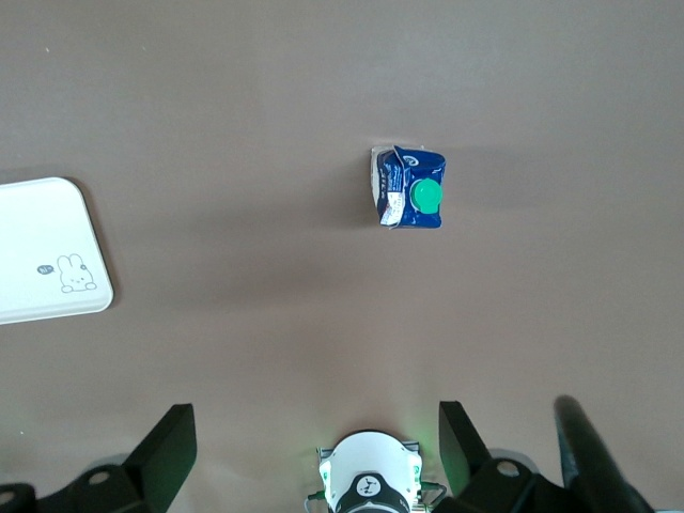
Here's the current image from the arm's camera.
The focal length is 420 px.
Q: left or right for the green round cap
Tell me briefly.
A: It's right for the green round cap.
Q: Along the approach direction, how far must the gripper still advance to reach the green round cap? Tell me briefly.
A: Still 267 millimeters.
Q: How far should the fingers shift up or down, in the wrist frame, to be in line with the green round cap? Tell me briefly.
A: Move 97 millimeters up.
